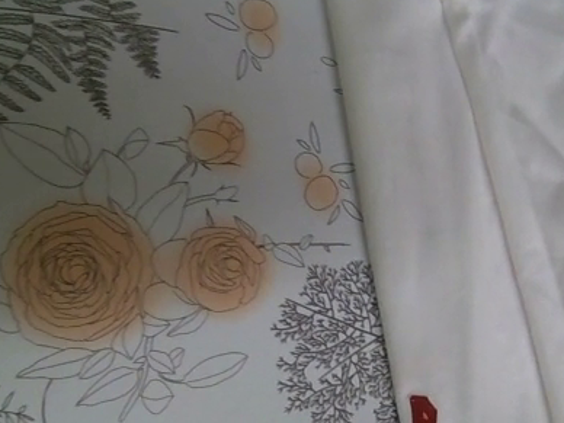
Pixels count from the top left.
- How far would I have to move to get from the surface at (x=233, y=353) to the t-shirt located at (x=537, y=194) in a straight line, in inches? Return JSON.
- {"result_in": 6}
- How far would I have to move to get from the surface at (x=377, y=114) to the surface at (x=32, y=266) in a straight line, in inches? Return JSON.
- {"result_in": 5}
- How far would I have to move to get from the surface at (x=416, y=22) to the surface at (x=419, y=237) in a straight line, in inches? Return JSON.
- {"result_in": 3}
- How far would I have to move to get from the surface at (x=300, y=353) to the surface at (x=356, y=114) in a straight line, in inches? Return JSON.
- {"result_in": 3}
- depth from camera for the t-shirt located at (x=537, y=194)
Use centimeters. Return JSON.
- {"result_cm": 23}
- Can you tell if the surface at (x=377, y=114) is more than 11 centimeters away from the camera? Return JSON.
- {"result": true}
